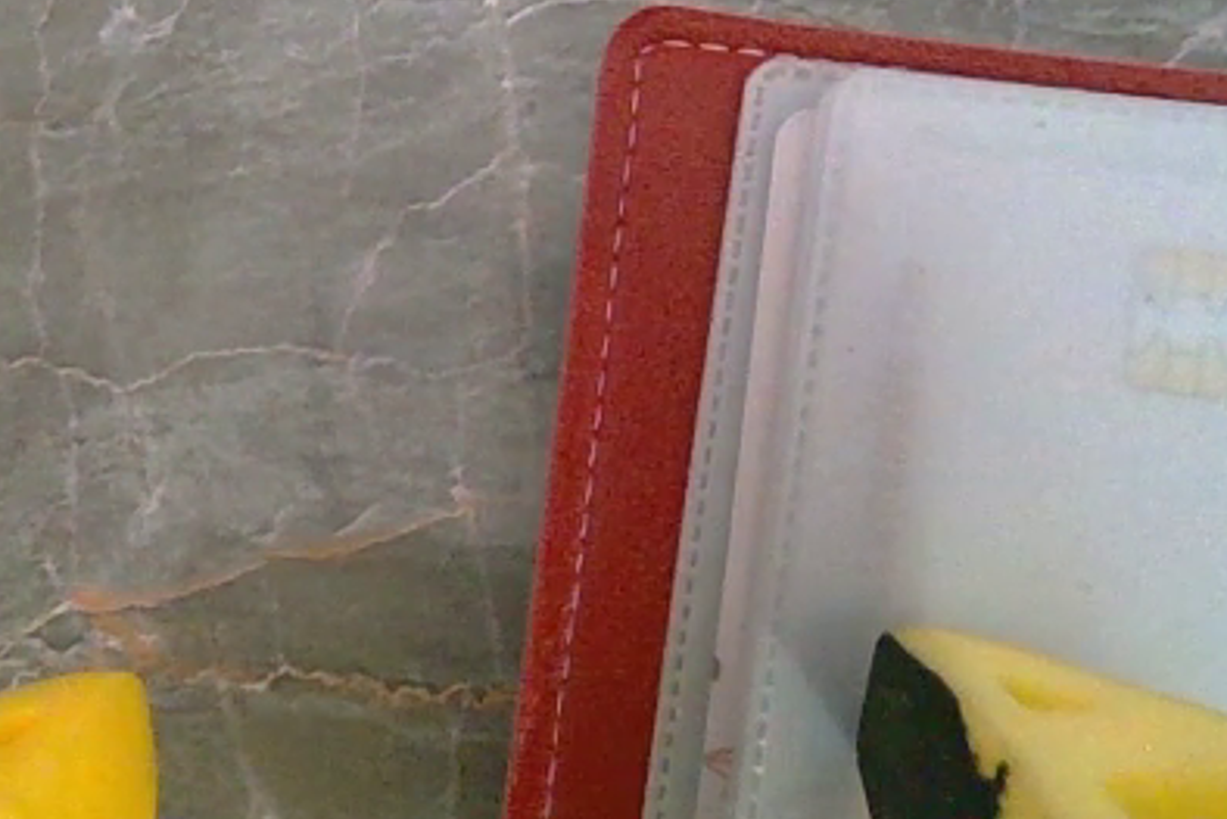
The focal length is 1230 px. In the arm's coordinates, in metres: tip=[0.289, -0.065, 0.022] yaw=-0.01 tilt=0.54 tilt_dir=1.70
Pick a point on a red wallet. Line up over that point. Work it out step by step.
Red wallet: pixel (677, 63)
Going straight down, the gripper lands at: (522, 658)
Gap right in the image ≈ 0.014 m
Gap up in the image ≈ 0.052 m
Image right, in the arm's axes = (cos(yaw), sin(yaw)) = (cos(-0.01), sin(-0.01)) = (1.000, -0.010)
Image up, in the arm's axes = (-sin(yaw), cos(yaw)) = (0.010, 1.000)
Move = gap right * image right + gap up * image up = 0.014 * (1.000, -0.010) + 0.052 * (0.010, 1.000) = (0.015, 0.052) m
Target = tip + move = (0.289, -0.065) + (0.015, 0.052) = (0.304, -0.013) m
Distance to move = sqrt(0.015^2 + 0.052^2) = 0.054 m
Lined up to begin with (within 0.02 m)? 0.054 >= 0.02, so no
